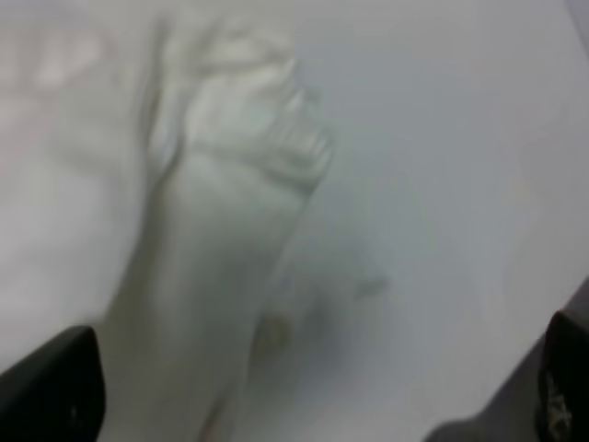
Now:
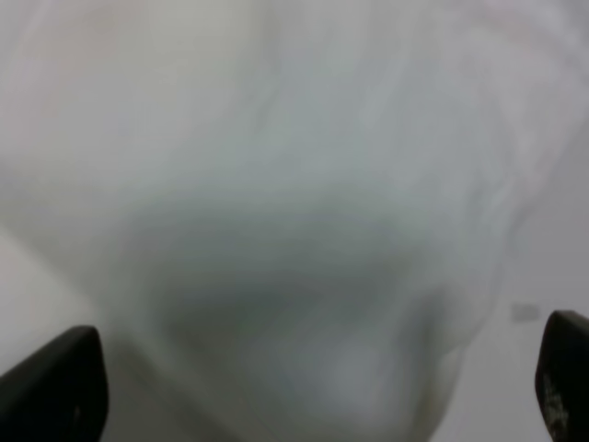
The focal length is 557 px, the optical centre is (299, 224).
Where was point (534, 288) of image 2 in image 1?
[387, 262]
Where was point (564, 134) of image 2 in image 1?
[406, 105]
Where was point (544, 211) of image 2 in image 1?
[390, 186]
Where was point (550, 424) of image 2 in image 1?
on the gripper
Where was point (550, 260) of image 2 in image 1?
[403, 231]
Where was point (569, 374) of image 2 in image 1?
on the gripper
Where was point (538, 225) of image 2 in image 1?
[385, 201]
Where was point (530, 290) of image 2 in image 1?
[383, 265]
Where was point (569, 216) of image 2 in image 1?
[420, 184]
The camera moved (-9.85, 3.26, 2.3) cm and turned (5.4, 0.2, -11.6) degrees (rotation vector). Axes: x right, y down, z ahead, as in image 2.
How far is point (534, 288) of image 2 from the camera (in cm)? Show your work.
Match in image 1: (387, 262)
Lens distortion: small
Corrected for the turn = (387, 262) rotated by (-5.4, -0.2, 11.6) degrees = (371, 332)
Shift in x = 371 - 534 = -163 px
Pixels from centre = 371 - 299 = 72 px
Depth = (focal length * move right - pixels from centre * move ahead) / shift = (557 * (-9.85) - 72 * 2.3) / (-163) = (-5486.45 - 165.6) / (-163) = -5652.05 / (-163) = 34.7 cm
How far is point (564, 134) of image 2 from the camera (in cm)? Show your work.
Match in image 1: (406, 105)
Lens distortion: small
Corrected for the turn = (406, 105) rotated by (-5.4, -0.2, 11.6) degrees = (419, 182)
Shift in x = 419 - 564 = -145 px
Pixels from centre = 419 - 299 = 120 px
Depth = (focal length * move right - pixels from centre * move ahead) / shift = (557 * (-9.85) - 120 * 2.3) / (-145) = (-5486.45 - 276) / (-145) = -5762.45 / (-145) = 39.7 cm
